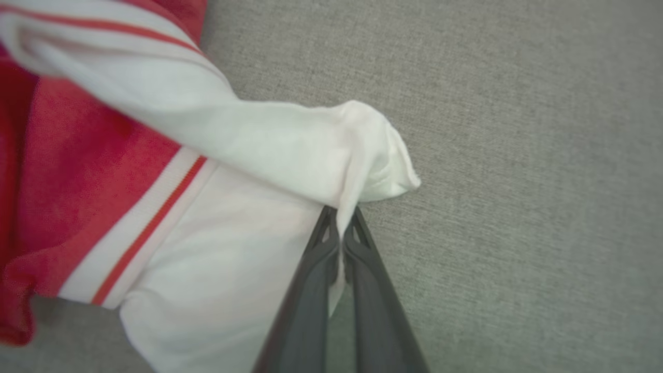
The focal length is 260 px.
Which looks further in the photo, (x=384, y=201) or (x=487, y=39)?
(x=487, y=39)

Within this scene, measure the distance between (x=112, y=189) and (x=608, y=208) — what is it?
207 millimetres

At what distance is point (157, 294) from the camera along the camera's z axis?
0.09m

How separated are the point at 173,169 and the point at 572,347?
0.17 m

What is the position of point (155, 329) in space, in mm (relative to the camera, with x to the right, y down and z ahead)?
(-62, 51, 87)

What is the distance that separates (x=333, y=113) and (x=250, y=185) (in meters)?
0.04

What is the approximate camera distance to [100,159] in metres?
0.09

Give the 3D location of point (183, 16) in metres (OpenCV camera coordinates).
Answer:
(-0.066, -0.076, 0.111)

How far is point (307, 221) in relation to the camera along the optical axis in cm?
9.9

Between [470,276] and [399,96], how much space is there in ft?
0.27

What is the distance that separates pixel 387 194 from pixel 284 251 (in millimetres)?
46

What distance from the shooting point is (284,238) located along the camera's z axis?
0.10 metres

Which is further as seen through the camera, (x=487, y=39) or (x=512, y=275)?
(x=487, y=39)

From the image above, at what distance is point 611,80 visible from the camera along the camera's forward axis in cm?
12.4

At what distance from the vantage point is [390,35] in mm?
122

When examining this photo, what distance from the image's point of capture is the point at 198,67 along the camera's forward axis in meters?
0.10

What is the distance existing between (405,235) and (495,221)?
0.126ft

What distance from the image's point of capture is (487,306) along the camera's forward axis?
0.10m

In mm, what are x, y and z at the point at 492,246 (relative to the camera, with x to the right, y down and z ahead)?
(65, 25, 101)

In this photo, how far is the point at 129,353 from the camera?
3.57 inches

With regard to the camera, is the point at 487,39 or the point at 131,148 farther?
the point at 487,39
